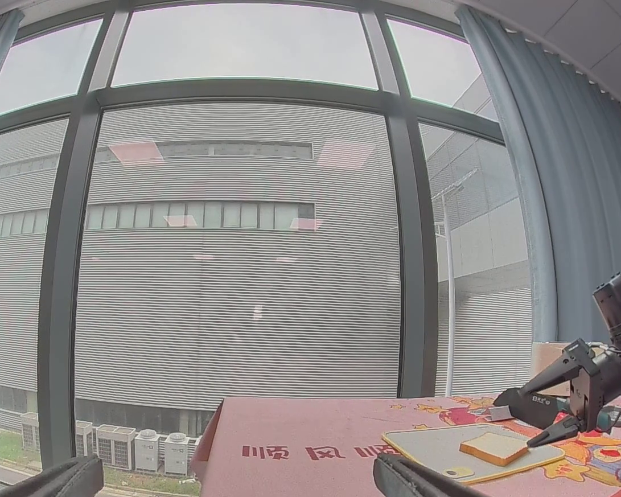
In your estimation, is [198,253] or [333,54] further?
[333,54]

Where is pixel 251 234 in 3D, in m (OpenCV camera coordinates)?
(-0.232, -0.061, 1.202)

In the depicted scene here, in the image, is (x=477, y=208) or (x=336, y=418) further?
(x=477, y=208)

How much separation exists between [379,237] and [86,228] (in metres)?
1.28

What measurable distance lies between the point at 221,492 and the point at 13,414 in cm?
138.3

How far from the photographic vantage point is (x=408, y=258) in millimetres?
1265

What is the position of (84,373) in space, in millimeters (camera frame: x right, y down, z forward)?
(-920, 495, 917)

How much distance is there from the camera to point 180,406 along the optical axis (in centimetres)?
97.2

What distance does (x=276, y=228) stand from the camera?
1229 millimetres

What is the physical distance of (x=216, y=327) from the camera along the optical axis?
1.08m

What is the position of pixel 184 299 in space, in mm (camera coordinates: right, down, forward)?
(-489, 189, 1083)

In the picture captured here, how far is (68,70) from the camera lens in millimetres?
1161

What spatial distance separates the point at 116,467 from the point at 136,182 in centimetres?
126.5

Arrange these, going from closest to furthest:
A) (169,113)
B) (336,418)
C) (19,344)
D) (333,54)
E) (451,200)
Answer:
(336,418) → (19,344) → (169,113) → (451,200) → (333,54)

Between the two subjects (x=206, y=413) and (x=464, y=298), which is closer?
(x=206, y=413)

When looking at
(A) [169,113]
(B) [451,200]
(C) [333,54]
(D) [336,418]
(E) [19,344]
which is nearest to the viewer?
(D) [336,418]

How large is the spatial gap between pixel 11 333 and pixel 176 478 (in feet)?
3.27

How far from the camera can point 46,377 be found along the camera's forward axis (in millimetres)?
739

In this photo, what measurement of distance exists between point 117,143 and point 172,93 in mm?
347

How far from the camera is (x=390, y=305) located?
1.26 meters

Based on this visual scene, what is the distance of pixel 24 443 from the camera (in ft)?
2.35

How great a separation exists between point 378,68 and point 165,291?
1.56m

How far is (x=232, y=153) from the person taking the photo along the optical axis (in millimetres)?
1277
